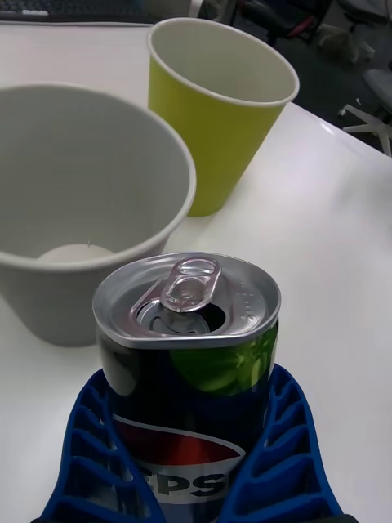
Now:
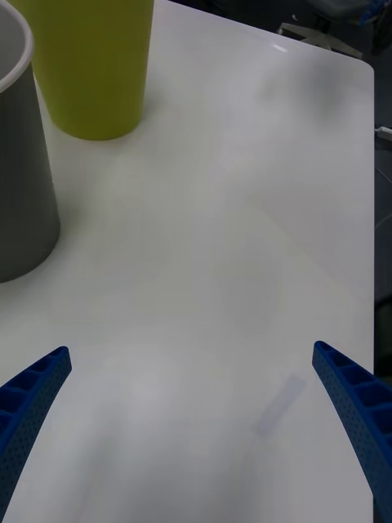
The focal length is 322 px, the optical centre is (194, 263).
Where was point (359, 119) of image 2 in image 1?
out of view
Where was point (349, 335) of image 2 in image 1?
out of view
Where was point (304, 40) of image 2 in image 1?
[364, 125]
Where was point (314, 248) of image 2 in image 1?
[371, 371]
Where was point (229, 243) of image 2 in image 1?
[293, 348]
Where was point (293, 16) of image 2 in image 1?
[357, 100]
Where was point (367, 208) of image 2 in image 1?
out of view
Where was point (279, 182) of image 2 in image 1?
[346, 293]
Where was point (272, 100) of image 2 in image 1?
[347, 205]
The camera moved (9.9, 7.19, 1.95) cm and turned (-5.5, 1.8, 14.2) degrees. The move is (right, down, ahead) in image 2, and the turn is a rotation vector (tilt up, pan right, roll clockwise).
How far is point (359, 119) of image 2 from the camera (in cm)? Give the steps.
In image 1: out of view, so can't triangulate
Depth: about 67.4 cm
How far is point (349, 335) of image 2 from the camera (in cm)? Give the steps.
In image 1: out of view, so can't triangulate
Depth: about 41.9 cm
